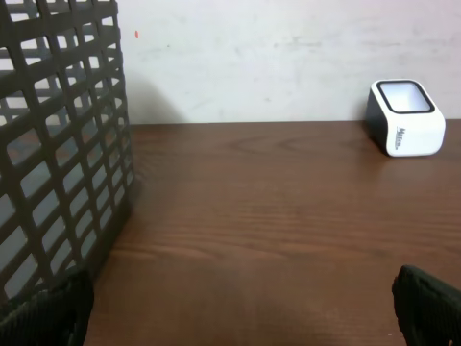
### How about the white barcode scanner, does it exceed 180 mm across?
(a) No
(b) Yes
a

### What distance separates the white barcode scanner from the camera?
(a) 456 mm
(b) 139 mm
(c) 76 mm
(d) 251 mm
a

